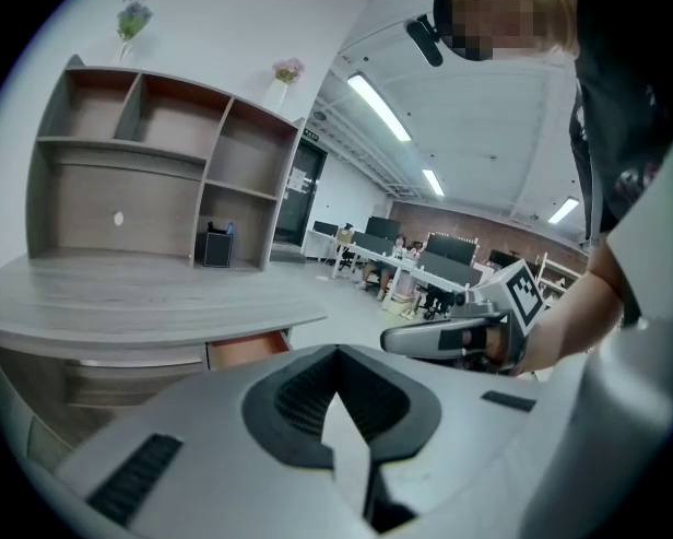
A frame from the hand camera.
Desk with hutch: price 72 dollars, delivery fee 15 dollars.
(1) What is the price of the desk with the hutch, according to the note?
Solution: The desk with the hutch is priced at 72 dollars.
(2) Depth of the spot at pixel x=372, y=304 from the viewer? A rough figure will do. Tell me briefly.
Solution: Roughly 2.3 m.
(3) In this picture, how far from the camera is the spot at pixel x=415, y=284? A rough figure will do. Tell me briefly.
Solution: That's 2.2 m.
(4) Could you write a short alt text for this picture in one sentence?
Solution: A fisheye view past a gripper shows a wooden desk with shelves and a person in an office with long ceiling lights.
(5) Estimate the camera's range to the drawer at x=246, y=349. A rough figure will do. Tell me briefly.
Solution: That's 0.3 m.
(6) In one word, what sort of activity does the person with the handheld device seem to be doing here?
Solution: Demonstration
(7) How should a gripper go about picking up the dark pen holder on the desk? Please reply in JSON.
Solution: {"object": "dark pen holder", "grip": "close gently on its opposite sides", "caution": "keep it upright so the contents don't spill out"}
